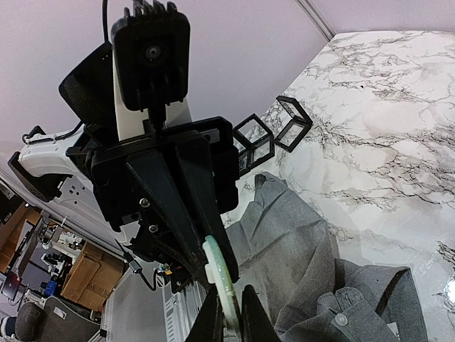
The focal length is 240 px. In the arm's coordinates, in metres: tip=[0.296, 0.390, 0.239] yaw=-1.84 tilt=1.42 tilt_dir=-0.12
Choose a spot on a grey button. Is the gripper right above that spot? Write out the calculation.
Grey button: pixel (340, 318)
Where the gripper would land: (342, 327)
Offset right in the picture ≈ 0.000 m
Offset up in the picture ≈ 0.007 m
Picture right, in the arm's axes = (cos(yaw), sin(yaw)) = (cos(-1.84), sin(-1.84)) = (-0.266, -0.964)
Picture up, in the arm's axes = (-sin(yaw), cos(yaw)) = (0.964, -0.266)
Move = offset right * picture right + offset up * picture up = 0.000 * (-0.266, -0.964) + 0.007 * (0.964, -0.266) = (0.007, -0.002) m
Target = tip + move = (0.296, 0.390) + (0.007, -0.002) = (0.303, 0.388) m
Distance to move = sqrt(0.007^2 + (-0.002)^2) = 0.007 m
Lined up (within 0.02 m)? 0.007 < 0.02, so yes
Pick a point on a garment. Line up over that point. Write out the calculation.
Garment: pixel (307, 302)
Where the gripper would land: (342, 327)
Offset right in the picture ≈ -0.040 m
Offset up in the picture ≈ 0.045 m
Picture right, in the arm's axes = (cos(yaw), sin(yaw)) = (cos(-1.84), sin(-1.84)) = (-0.266, -0.964)
Picture up, in the arm's axes = (-sin(yaw), cos(yaw)) = (0.964, -0.266)
Move = offset right * picture right + offset up * picture up = -0.040 * (-0.266, -0.964) + 0.045 * (0.964, -0.266) = (0.054, 0.027) m
Target = tip + move = (0.296, 0.390) + (0.054, 0.027) = (0.350, 0.417) m
Distance to move = sqrt(0.054^2 + 0.027^2) = 0.060 m
Lined up already (within 0.02 m)? 0.060 >= 0.02, so no
